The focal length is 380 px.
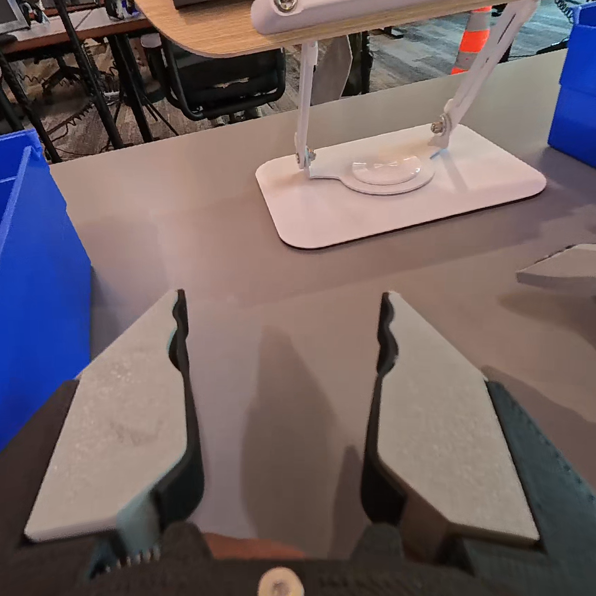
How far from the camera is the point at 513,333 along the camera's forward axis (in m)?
0.22

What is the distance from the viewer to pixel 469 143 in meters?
0.40

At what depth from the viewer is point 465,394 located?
8.6 centimetres

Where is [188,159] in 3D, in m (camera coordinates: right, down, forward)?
(-0.128, -0.158, 0.455)

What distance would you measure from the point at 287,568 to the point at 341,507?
12.7 centimetres

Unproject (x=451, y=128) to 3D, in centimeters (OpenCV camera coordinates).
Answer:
(14.2, -15.6, 37.7)

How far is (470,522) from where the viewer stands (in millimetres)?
60

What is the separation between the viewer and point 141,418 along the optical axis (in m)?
0.08

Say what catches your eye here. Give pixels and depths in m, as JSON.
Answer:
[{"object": "blue plastic bin", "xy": [25, 313], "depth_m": 0.159}, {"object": "white stand", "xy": [397, 189], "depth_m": 0.337}, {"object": "matte grey tabletop", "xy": [273, 363], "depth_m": 0.225}]

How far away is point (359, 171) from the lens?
363 mm

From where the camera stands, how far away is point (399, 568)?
0.05 metres

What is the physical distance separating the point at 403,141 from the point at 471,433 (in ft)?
1.28

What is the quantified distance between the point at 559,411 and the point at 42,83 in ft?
16.27

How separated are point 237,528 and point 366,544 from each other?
0.417 feet

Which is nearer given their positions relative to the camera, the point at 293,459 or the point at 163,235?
the point at 293,459

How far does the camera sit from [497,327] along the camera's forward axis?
22.7 cm
